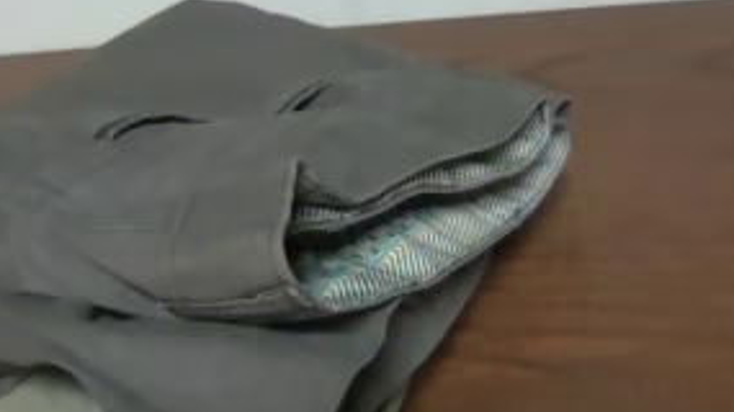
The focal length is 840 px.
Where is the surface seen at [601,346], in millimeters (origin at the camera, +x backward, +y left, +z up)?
(-328, -94, -56)

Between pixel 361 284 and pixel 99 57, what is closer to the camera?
pixel 361 284

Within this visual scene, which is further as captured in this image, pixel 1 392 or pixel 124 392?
pixel 1 392

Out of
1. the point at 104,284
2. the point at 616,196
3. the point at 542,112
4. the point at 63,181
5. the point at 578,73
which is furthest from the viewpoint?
the point at 578,73

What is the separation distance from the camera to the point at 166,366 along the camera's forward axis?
23.7 centimetres

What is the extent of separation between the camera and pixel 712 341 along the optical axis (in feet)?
1.05

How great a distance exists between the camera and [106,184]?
280 mm

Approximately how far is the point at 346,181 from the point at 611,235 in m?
0.15

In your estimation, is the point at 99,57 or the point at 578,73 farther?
the point at 578,73

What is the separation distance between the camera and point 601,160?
43.4 cm

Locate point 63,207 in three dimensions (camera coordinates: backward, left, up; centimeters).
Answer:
(-27.4, 9.5, 0.0)

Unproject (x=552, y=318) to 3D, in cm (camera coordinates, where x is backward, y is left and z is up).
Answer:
(-34.5, -7.8, -4.7)

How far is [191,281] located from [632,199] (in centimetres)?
24.3

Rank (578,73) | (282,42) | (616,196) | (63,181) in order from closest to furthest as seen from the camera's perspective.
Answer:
(63,181) → (616,196) → (282,42) → (578,73)

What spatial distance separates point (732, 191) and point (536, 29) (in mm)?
223

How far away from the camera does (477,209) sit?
0.34 m

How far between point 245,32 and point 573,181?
190mm

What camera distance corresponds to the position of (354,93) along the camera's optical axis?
38.3cm

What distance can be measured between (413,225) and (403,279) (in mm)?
33

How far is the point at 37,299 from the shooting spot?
0.27 metres

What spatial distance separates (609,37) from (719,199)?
0.648ft

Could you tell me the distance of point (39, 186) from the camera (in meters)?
0.29

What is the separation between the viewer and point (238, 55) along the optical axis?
430 mm
